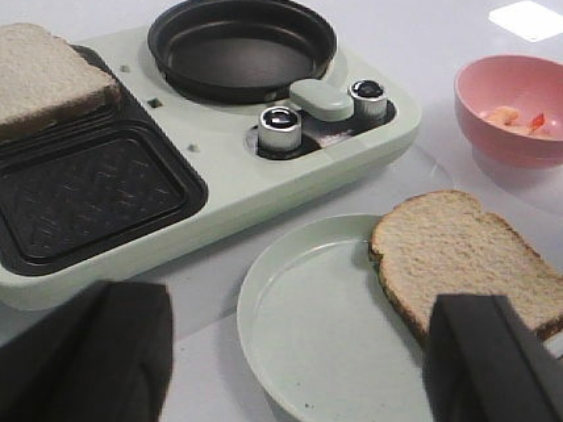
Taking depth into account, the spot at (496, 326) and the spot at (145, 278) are 39.0 cm apart.
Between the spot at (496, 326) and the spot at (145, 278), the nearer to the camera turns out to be the spot at (496, 326).
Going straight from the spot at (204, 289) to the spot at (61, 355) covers 37.4 cm.
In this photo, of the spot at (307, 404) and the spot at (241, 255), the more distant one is the spot at (241, 255).
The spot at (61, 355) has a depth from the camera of 9.1 cm.
